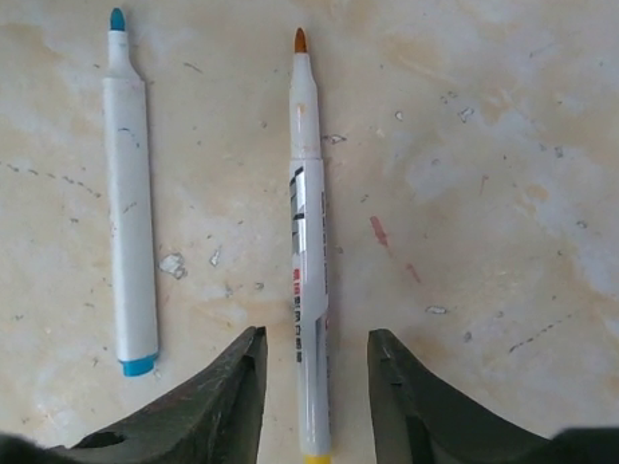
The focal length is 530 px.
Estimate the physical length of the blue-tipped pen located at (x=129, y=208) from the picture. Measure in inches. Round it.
4 inches
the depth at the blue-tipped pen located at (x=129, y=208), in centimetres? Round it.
16 centimetres
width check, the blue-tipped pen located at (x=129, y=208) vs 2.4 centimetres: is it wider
nope
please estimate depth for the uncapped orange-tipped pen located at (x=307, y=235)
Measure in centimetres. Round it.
15 centimetres
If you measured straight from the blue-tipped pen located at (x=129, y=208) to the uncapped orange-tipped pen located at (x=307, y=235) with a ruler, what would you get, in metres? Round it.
0.06 metres
